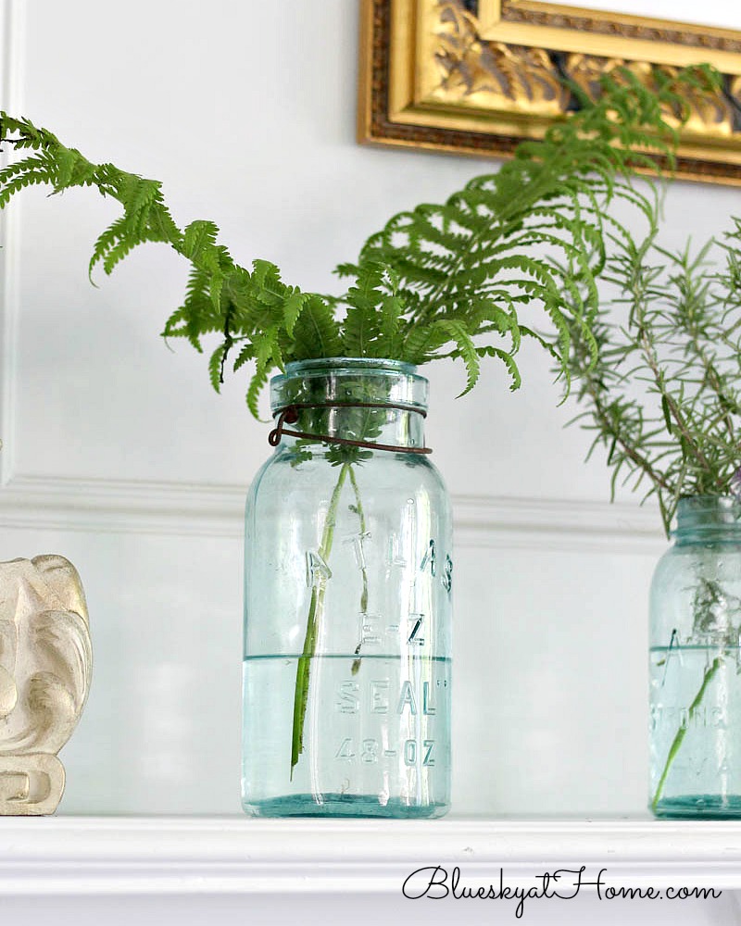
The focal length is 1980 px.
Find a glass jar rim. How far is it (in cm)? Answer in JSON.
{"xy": [350, 364], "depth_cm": 96.9}
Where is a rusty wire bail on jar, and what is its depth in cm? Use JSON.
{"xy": [329, 439], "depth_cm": 96.3}
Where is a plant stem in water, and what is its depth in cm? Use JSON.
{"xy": [313, 624], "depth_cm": 95.4}
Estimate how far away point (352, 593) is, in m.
0.958
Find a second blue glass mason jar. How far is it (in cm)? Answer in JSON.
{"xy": [349, 603], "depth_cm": 95.7}
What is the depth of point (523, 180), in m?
1.121
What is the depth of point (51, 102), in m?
1.116
